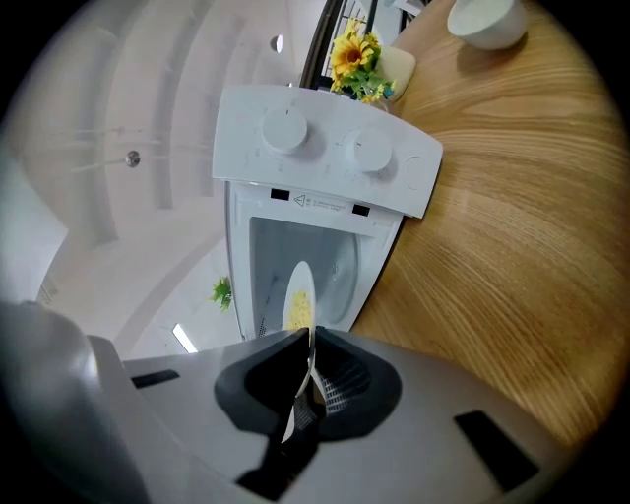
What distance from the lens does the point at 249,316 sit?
26.0 centimetres

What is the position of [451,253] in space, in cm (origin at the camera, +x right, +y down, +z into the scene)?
(14.4, -0.3, 12.4)

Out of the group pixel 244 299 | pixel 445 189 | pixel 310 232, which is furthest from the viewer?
pixel 310 232

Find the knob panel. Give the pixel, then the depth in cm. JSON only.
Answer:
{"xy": [325, 149], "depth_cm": 11.4}

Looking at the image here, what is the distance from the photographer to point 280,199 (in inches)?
6.57

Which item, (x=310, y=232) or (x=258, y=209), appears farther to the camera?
(x=310, y=232)

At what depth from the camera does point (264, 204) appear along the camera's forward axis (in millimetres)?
169

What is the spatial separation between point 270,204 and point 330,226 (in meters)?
0.08

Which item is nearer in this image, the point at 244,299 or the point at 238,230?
the point at 238,230

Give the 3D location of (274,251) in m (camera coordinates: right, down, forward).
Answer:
(-0.129, -0.015, 0.470)

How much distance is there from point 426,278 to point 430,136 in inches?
6.29

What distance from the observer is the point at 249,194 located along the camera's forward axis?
16.1cm

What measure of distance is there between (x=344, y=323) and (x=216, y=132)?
1.130 feet

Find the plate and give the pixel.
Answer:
(300, 294)

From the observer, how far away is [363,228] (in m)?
0.19

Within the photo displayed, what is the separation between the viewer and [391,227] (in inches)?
7.50

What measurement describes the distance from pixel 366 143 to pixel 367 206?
0.08m

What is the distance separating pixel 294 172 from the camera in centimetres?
12.5

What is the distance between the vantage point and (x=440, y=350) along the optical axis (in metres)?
0.11
